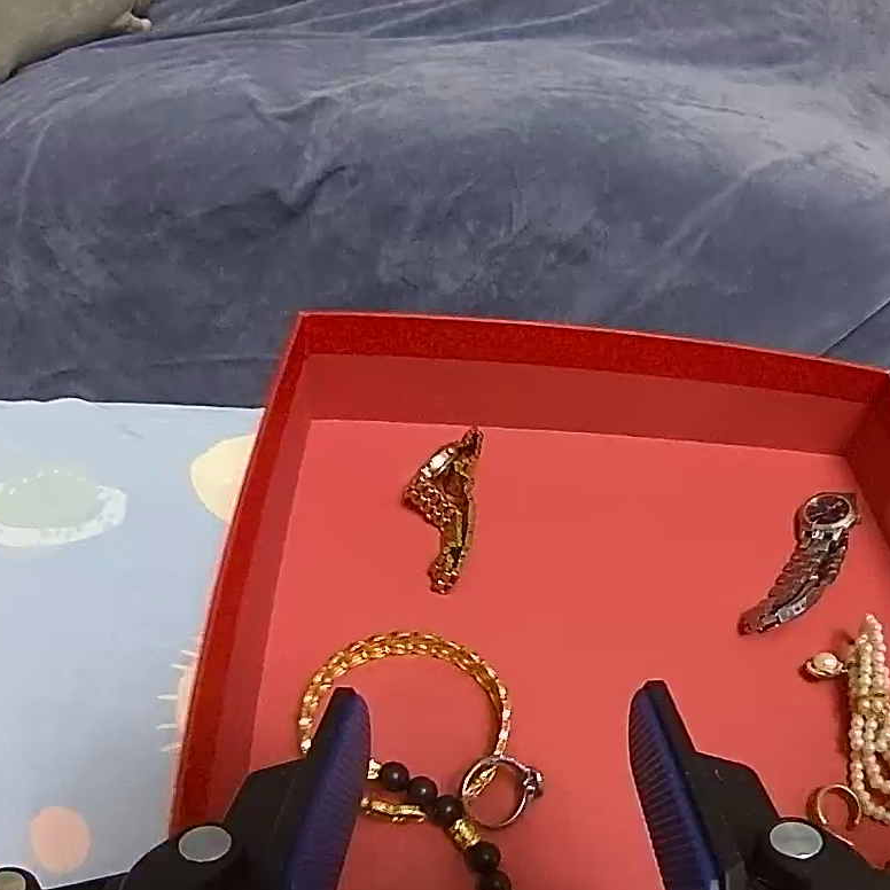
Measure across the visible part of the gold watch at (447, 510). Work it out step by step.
Actual span ≈ 2.5 cm
Endpoints: (405, 506), (475, 513)
Apparent span = sqrt((475 - 405)^2 + (513 - 506)^2) = 70 px
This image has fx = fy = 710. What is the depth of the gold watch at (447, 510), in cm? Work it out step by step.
Depth = focal length * actual span / apparent span = 710 * 2.5 / 70 = 25.4 cm
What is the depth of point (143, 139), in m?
0.57
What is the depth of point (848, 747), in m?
0.20
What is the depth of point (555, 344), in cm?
25.2
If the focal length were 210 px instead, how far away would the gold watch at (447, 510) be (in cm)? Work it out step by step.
Depth = focal length * actual span / apparent span = 210 * 2.5 / 70 = 7.5 cm
